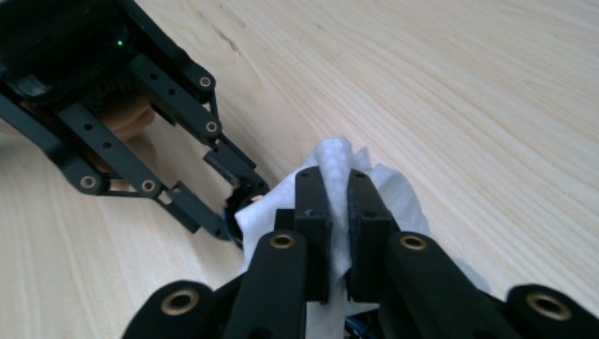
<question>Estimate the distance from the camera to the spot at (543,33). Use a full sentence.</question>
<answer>From the lens, the spot at (543,33) is about 26.4 cm away.</answer>
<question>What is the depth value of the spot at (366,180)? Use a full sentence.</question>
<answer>The photo places the spot at (366,180) at a depth of 9.6 cm.</answer>
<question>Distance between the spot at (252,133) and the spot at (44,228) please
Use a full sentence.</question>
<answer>The Euclidean distance from the spot at (252,133) to the spot at (44,228) measures 15.4 cm.</answer>
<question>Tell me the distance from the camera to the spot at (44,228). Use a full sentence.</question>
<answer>The depth at the spot at (44,228) is 20.5 cm.</answer>
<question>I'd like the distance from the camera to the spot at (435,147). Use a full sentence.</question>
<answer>In this image, the depth of the spot at (435,147) is roughly 21.2 cm.</answer>
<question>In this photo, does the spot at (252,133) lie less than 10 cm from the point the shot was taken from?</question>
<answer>no</answer>
